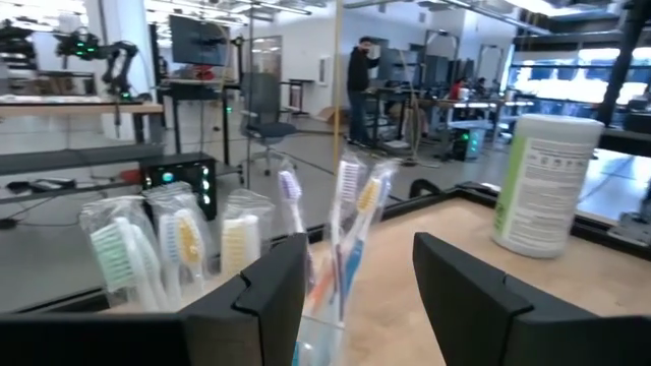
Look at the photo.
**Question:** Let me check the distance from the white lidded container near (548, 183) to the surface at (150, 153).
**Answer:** 2.42 meters

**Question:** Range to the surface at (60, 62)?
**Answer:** 2.51 meters

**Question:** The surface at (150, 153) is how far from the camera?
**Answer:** 2.30 meters

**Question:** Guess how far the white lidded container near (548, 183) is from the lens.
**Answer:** 0.47 meters

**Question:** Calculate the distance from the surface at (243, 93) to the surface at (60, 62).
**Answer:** 1.40 meters

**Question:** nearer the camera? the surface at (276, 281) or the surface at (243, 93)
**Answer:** The surface at (276, 281)

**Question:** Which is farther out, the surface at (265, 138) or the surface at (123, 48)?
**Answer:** The surface at (265, 138)

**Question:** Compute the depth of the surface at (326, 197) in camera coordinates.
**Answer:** 3.09 meters

